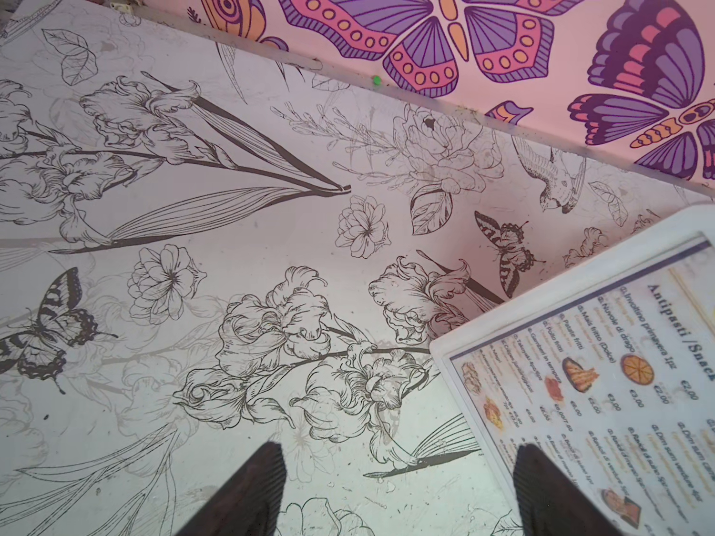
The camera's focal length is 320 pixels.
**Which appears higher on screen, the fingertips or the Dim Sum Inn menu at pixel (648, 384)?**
The Dim Sum Inn menu at pixel (648, 384).

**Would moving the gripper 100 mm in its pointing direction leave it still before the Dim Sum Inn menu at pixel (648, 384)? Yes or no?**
No.

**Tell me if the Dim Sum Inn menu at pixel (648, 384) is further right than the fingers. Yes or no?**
Yes.

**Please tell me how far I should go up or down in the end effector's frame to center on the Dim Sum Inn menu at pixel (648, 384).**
Down: 33 mm.

